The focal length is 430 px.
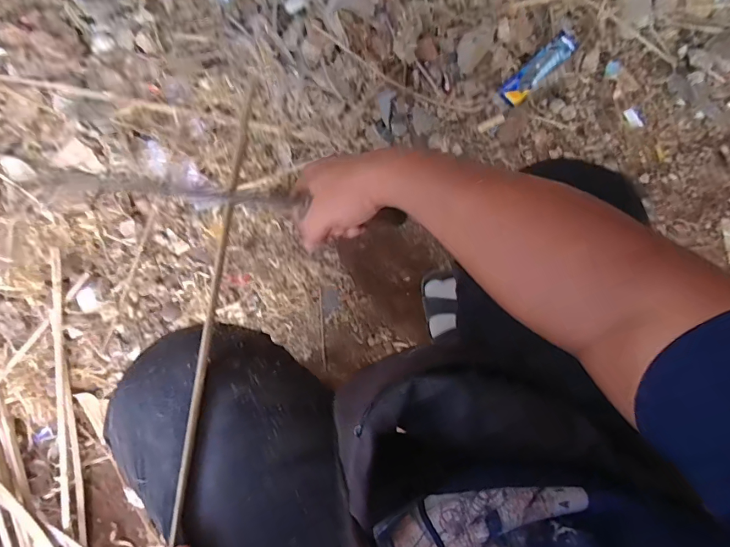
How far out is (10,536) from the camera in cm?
72.0

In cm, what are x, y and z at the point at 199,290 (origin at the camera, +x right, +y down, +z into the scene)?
(-30.1, 3.2, 79.1)

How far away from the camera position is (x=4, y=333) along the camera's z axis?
0.78 metres

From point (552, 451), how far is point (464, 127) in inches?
27.13

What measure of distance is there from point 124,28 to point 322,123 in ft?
1.43

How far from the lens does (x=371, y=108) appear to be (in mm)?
857

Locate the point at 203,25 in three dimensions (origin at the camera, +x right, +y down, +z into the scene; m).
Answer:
(-0.323, -0.497, 0.894)

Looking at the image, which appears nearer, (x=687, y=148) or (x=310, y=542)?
(x=310, y=542)

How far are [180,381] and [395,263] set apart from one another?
0.50 metres

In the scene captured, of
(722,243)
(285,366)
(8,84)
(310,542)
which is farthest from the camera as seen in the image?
(8,84)

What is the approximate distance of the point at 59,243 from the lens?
806mm

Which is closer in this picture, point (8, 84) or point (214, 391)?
point (214, 391)

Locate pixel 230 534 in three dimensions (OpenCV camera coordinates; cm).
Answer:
(-10.7, 20.8, 33.8)

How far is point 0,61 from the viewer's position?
0.89 m

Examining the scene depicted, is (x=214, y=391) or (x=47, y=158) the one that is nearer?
(x=214, y=391)

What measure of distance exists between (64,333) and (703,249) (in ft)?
3.85

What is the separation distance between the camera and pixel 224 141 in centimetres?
83.7

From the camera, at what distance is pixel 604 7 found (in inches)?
34.52

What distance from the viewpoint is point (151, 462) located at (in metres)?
0.37

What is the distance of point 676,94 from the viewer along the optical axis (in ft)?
2.76

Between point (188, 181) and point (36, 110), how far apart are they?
0.35 metres

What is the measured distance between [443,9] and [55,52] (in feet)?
2.54

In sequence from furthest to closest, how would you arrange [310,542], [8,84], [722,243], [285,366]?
[8,84]
[722,243]
[285,366]
[310,542]
